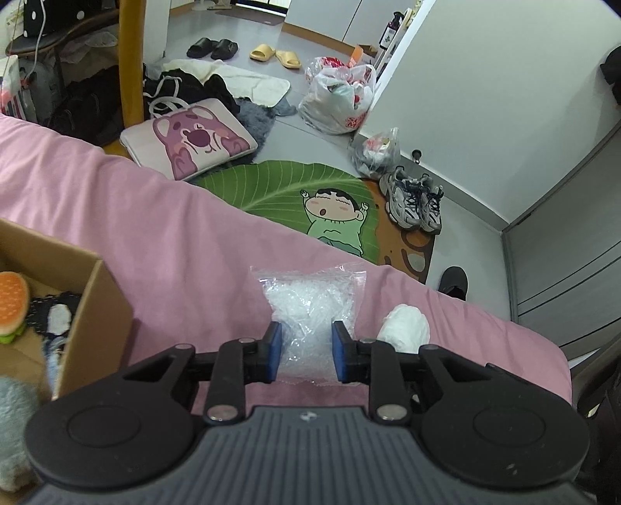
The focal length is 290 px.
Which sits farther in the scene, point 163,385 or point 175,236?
point 175,236

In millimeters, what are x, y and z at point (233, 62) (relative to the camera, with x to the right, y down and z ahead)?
(-392, -1041, 1233)

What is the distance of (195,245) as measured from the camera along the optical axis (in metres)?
0.239

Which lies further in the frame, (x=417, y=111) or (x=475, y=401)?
(x=417, y=111)

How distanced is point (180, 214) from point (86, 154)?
5.97 inches

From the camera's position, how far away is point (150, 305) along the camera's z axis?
20.6 cm

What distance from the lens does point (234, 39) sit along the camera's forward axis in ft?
4.637

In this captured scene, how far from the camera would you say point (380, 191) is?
1.032m

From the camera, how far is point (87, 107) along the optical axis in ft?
2.145

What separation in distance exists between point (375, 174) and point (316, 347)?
3.231 ft

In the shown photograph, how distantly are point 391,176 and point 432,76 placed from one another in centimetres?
41.5

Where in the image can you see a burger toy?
(12, 303)

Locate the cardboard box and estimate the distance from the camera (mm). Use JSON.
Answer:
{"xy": [92, 310], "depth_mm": 126}

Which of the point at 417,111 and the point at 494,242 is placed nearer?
the point at 417,111

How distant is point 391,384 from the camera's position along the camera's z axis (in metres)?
0.072

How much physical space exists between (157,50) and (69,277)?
4.918ft

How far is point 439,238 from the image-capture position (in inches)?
41.05

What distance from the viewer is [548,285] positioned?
0.848 meters

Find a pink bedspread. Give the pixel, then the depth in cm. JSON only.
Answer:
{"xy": [163, 232], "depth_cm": 23.4}

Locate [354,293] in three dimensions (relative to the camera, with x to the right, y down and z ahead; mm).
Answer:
(26, 19, 156)
